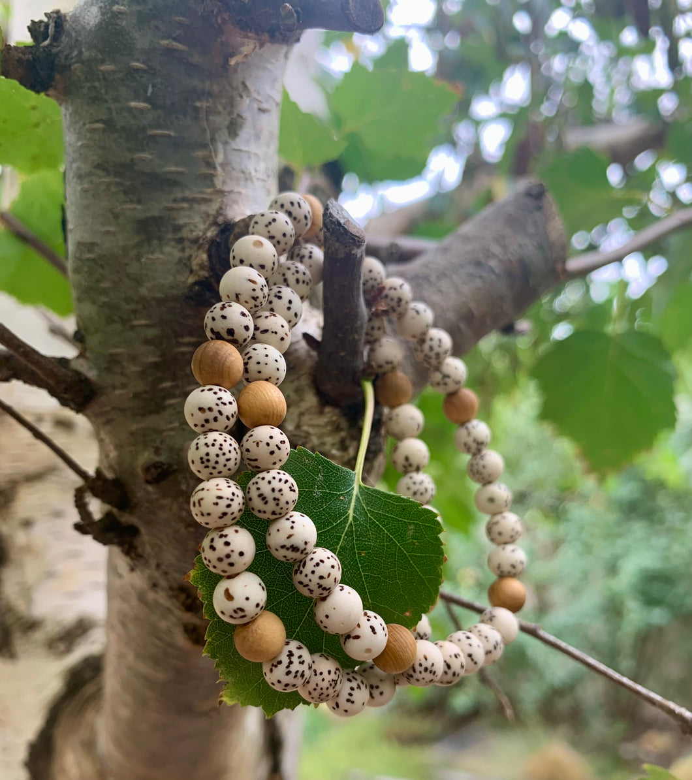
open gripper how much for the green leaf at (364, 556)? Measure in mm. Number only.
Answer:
42
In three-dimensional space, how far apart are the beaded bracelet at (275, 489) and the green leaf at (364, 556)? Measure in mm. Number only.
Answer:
22
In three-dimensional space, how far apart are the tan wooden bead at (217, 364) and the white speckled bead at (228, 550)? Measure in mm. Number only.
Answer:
27
